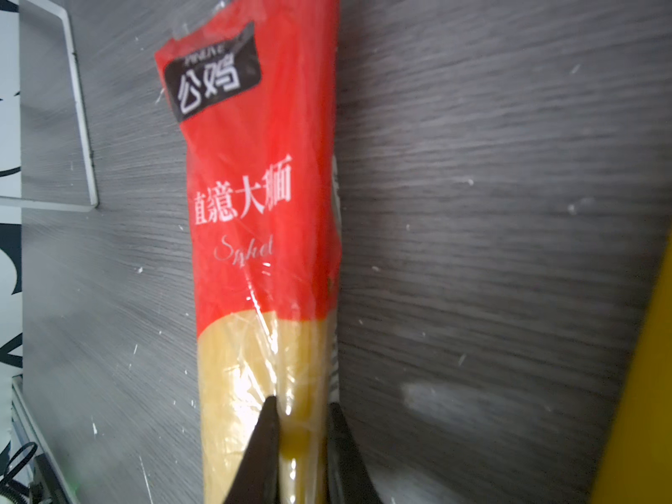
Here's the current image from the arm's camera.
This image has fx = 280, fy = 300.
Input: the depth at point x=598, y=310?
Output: 7.3cm
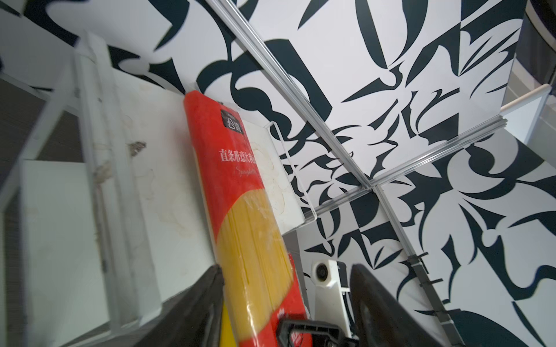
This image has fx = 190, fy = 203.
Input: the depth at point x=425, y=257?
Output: 70.2cm
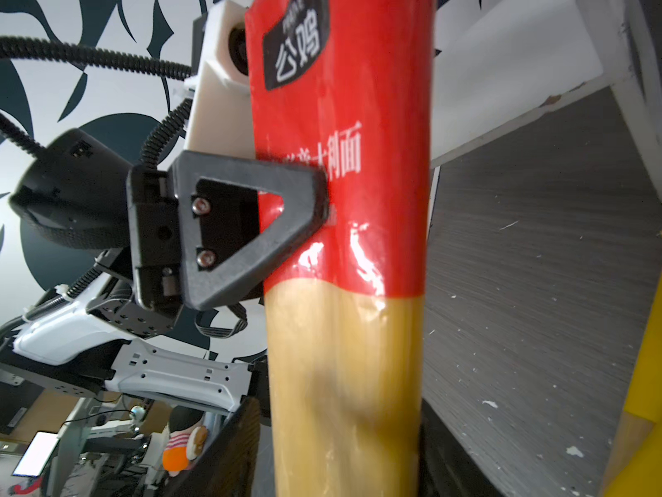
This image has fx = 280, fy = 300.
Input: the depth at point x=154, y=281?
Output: 11.7cm
